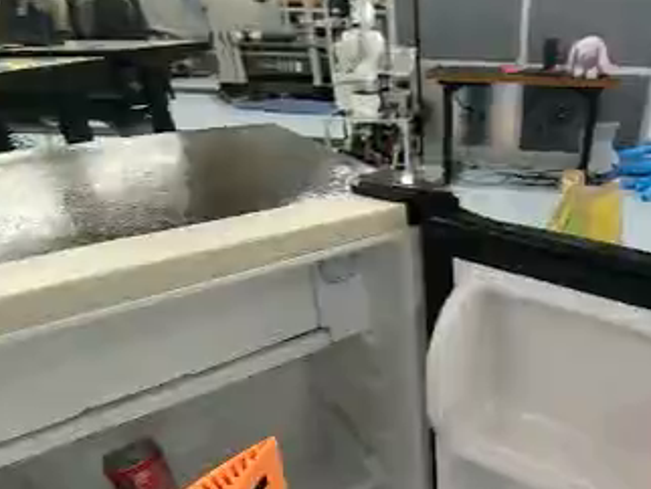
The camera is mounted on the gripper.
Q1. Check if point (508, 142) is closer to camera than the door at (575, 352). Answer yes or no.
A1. No.

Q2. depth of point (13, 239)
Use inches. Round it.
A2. 16 in.

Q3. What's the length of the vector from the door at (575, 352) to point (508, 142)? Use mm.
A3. 3354 mm.

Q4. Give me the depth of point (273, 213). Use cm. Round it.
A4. 41 cm.

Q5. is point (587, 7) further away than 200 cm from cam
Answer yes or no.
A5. Yes.

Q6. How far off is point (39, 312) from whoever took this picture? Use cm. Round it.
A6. 33 cm.

